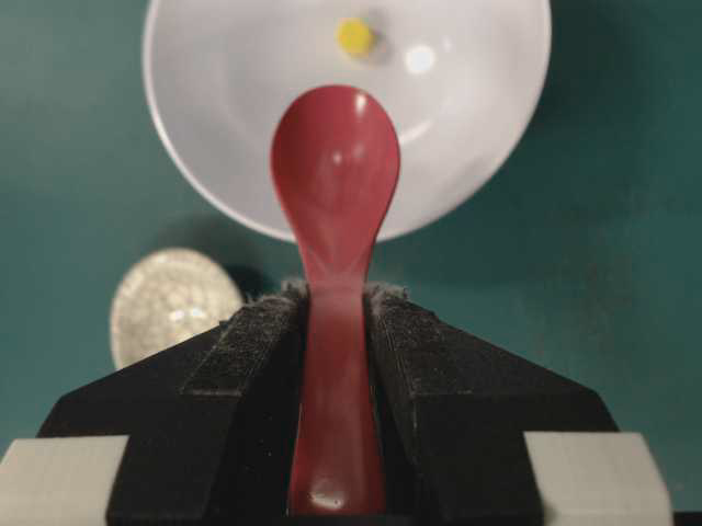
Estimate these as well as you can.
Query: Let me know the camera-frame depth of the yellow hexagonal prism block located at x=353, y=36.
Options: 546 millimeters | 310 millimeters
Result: 310 millimeters
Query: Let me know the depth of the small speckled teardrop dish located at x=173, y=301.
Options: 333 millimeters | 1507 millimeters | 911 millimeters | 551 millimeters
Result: 333 millimeters
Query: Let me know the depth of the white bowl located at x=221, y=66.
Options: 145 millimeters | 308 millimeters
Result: 308 millimeters
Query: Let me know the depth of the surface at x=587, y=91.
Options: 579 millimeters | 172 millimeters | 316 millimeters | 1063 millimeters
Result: 316 millimeters
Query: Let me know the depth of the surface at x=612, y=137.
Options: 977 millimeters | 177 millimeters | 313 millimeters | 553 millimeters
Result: 313 millimeters
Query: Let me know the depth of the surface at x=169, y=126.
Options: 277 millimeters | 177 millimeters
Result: 277 millimeters
